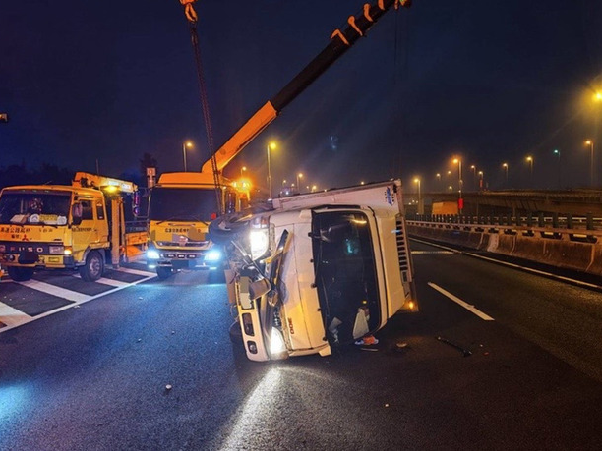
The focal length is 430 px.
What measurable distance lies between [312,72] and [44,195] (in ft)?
26.7

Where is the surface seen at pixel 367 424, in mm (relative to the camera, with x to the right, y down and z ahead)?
(578, 1737, 3733)

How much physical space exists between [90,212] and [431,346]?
10148 millimetres

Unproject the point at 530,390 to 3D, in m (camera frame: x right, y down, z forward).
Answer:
(2.33, 1.68, 4.34)

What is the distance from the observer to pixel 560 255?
47.3 feet

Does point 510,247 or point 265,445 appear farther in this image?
point 510,247

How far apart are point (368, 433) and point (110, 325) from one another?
537 cm

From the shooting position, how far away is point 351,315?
5.50 meters

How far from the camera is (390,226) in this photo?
6035 mm

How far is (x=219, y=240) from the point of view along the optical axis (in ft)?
26.5

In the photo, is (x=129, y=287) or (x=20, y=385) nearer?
(x=20, y=385)

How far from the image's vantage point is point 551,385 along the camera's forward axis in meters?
4.44

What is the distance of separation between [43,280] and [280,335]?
400 inches

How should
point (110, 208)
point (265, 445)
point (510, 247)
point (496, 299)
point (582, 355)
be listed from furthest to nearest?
point (510, 247) → point (110, 208) → point (496, 299) → point (582, 355) → point (265, 445)

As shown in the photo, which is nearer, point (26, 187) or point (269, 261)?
point (269, 261)

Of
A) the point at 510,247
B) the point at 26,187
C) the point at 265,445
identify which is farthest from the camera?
the point at 510,247

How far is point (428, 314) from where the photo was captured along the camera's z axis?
7620mm

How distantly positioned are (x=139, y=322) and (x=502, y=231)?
1869 cm

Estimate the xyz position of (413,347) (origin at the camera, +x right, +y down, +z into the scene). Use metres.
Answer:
(1.53, 1.66, 5.84)

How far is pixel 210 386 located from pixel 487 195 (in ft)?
268

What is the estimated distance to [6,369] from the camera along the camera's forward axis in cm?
530

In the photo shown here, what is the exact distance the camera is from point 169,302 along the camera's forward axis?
9.25m

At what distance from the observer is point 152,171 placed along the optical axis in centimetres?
1663
